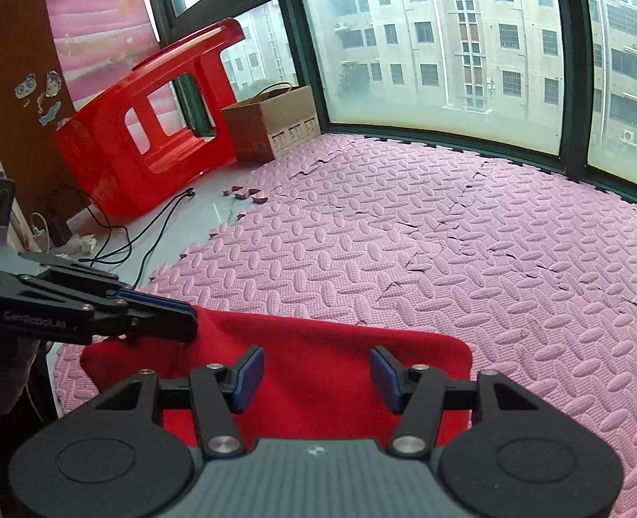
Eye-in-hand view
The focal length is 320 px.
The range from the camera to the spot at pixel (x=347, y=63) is 63.8 cm.
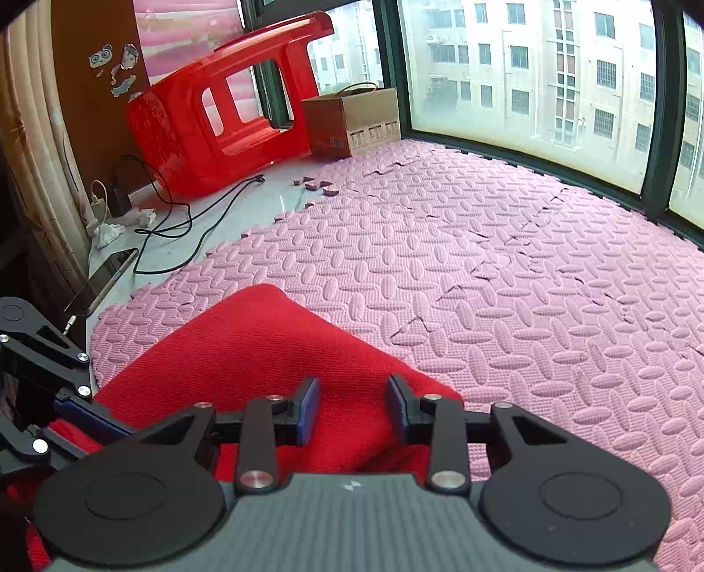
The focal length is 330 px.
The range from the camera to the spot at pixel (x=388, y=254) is 34.4 cm.
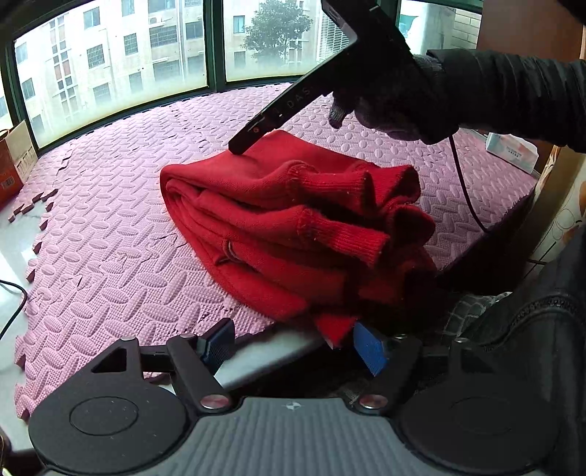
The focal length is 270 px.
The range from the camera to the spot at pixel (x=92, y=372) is 6.4 cm.
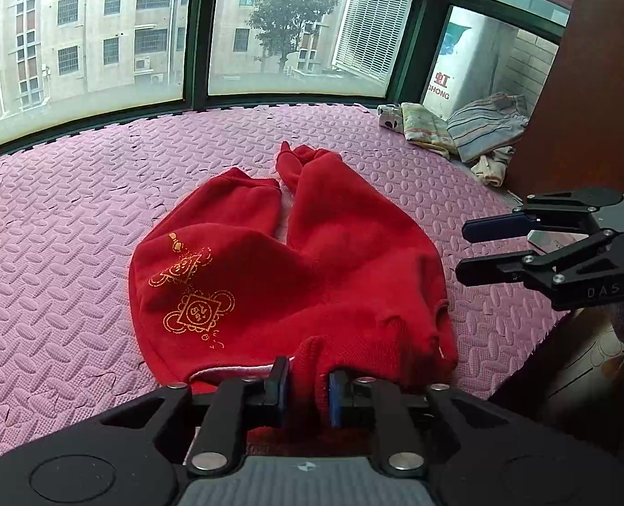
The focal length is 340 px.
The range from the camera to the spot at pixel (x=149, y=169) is 46.6 cm.
